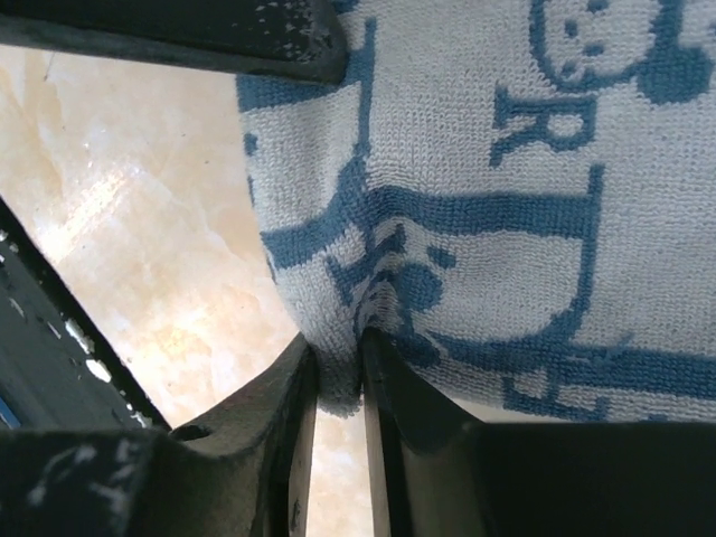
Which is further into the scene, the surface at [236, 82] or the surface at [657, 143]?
the surface at [236, 82]

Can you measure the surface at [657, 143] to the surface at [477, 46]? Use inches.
1.8 in

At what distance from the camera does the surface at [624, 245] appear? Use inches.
4.4 in

